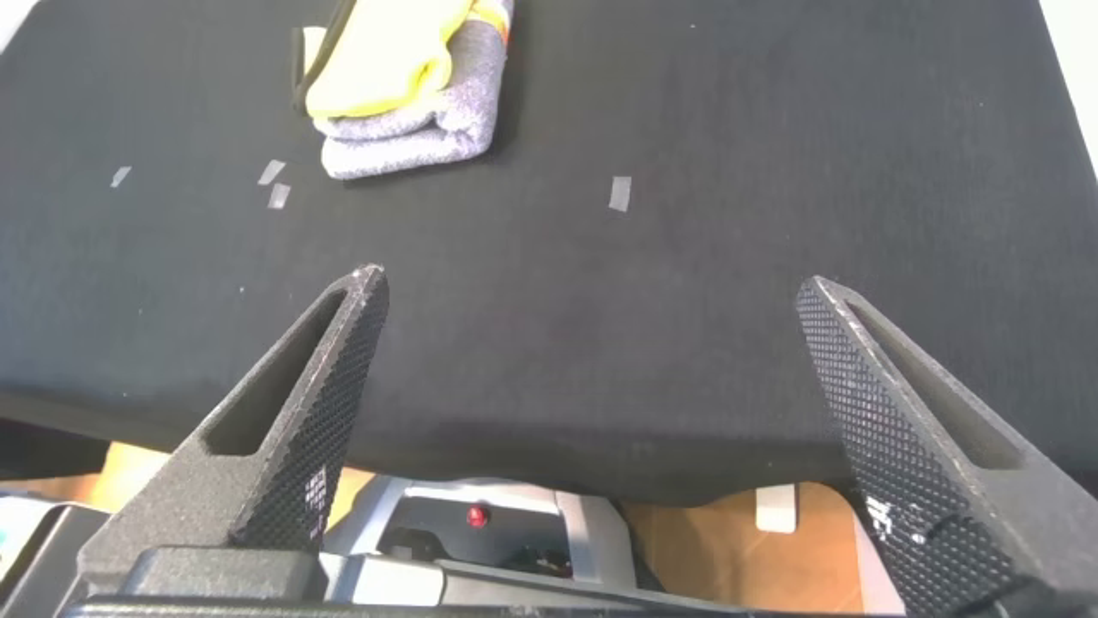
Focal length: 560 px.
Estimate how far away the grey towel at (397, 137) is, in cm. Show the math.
Physical span ≈ 17.2 cm
Edge pixels: (335, 178), (502, 69)
Span in the image = √((502 − 335)² + (178 − 69)²) = 199 px
Depth = focal length × physical span ÷ span in the image = 560 × 17.2 ÷ 199 = 48.4 cm
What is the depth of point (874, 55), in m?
0.409
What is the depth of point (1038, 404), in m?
0.291
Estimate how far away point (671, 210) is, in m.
0.396
